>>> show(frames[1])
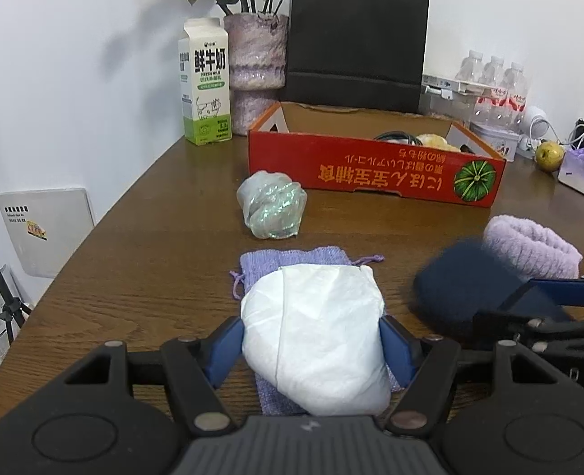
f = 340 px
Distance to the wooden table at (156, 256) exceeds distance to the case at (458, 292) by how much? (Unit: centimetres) From the camera, the wooden table at (156, 256) is more distant than the case at (458, 292) by 8.3 cm.
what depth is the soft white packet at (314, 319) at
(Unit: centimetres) The distance between the camera and the soft white packet at (314, 319) comes out to 14.8 cm.
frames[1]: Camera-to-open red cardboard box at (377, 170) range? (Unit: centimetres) In camera coordinates, the open red cardboard box at (377, 170) has a depth of 38.9 cm.
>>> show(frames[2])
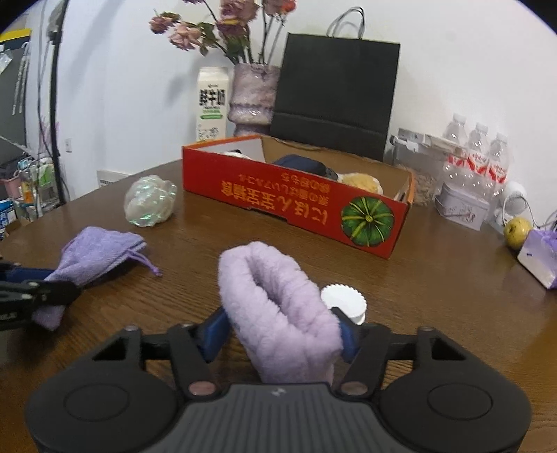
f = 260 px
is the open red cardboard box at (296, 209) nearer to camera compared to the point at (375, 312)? No
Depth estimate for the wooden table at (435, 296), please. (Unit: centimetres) By my estimate, the wooden table at (435, 296) is 23.0 cm from the camera.
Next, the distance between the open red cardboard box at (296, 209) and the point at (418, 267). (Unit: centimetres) The straight-line distance between the open red cardboard box at (296, 209) and the point at (418, 267) is 16.3 cm.
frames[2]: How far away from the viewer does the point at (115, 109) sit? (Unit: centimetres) The range from the camera to the point at (115, 109) is 79.8 cm.
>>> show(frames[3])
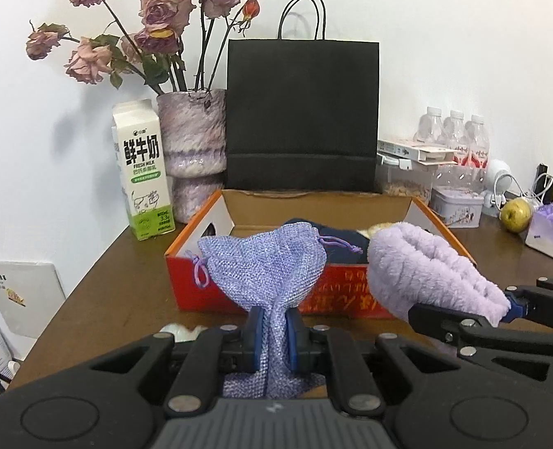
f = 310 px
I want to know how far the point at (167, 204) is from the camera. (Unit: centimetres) The distance between the camera and the point at (167, 204) comes out to 50.3 cm.
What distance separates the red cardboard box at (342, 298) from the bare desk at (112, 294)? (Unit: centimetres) Measured in 3D, the distance from the red cardboard box at (342, 298) to the bare desk at (112, 294) is 28.5 cm.
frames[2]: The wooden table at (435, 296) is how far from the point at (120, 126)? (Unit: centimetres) The segment joining the point at (120, 126) and the wooden table at (435, 296) has a length of 115.7 cm.
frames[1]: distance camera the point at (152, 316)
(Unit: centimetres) The point at (152, 316) is at a depth of 22.7 cm.
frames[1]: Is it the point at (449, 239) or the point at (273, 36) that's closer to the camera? The nearer to the camera, of the point at (449, 239) and the point at (273, 36), is the point at (449, 239).
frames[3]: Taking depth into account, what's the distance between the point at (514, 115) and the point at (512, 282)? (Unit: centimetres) Measured point to point, the point at (514, 115) and the point at (512, 282) are 48.3 cm apart.
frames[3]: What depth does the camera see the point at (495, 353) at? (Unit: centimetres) Relative to the camera, the point at (495, 353) sits at a depth of 8.9 cm.
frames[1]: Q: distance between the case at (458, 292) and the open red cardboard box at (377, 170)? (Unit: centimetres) The case at (458, 292) and the open red cardboard box at (377, 170) sit about 21.7 cm from each other.
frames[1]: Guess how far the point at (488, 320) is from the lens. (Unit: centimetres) Measured from the camera, the point at (488, 320) is 16.8 cm away.
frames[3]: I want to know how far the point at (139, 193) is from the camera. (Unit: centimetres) The estimated depth of the point at (139, 193) from the camera is 46.6 cm.
